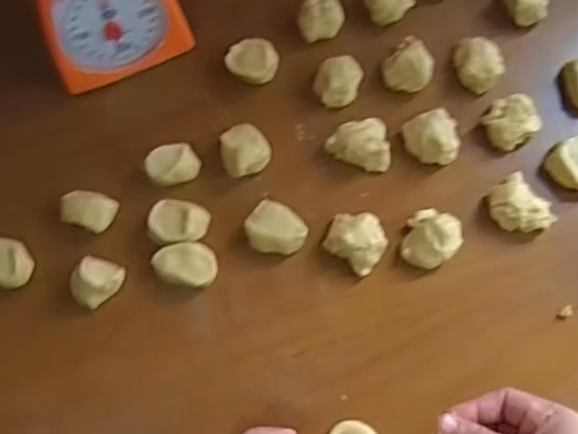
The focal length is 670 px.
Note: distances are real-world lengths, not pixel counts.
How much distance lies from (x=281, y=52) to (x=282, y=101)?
0.049 metres

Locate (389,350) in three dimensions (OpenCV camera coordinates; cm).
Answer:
(7.9, 10.5, 53.2)

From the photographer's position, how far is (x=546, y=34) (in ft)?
2.004

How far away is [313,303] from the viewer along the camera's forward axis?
542mm

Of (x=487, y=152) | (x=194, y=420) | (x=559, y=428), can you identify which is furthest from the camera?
(x=487, y=152)

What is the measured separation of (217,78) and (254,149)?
0.086 metres

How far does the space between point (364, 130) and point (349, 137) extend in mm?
15

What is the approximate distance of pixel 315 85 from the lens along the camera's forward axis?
59.2cm

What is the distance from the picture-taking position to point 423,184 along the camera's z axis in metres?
0.573

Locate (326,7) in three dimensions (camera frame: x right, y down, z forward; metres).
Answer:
(0.034, -0.189, 0.605)

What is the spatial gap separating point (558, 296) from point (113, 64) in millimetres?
425

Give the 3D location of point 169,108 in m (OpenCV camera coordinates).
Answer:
(-0.107, -0.097, 0.592)

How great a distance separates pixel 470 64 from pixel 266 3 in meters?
0.196

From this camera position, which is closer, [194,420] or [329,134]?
[194,420]

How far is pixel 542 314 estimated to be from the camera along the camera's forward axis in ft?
1.765

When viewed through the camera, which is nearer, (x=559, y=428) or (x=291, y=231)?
(x=559, y=428)

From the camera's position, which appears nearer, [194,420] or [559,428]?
[559,428]

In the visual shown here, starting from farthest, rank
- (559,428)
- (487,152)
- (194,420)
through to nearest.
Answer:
(487,152), (194,420), (559,428)

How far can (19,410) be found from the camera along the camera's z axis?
1.680 feet

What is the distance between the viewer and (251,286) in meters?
0.544

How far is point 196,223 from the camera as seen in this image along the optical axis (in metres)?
0.546

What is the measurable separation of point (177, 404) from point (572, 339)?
311 millimetres

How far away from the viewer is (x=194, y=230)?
1.783ft
